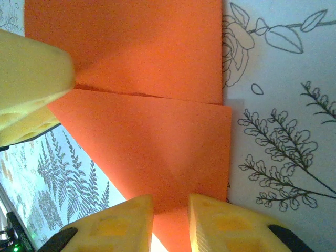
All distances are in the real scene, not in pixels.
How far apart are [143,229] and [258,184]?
42 millimetres

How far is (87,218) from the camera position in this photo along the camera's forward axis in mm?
69

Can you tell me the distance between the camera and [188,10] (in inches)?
2.95

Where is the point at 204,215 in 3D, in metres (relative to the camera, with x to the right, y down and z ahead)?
(0.012, 0.031, 0.070)

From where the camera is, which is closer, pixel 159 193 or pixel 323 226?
pixel 323 226

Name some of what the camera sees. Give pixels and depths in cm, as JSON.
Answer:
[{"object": "paper", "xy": [147, 131], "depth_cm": 9.4}]

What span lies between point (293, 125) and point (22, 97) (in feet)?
0.28

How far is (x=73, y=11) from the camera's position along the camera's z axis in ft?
0.39

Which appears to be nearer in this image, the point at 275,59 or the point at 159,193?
the point at 275,59

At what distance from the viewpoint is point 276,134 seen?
6.6cm

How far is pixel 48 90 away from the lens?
2.86 inches

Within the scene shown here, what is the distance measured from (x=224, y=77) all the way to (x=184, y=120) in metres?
0.02

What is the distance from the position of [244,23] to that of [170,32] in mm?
28

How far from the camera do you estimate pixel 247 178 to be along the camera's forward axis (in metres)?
0.07

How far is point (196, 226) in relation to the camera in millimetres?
71

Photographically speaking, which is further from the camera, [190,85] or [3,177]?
[3,177]

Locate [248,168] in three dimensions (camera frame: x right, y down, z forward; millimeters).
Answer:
(29, 15, 74)

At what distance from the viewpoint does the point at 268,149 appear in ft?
0.22
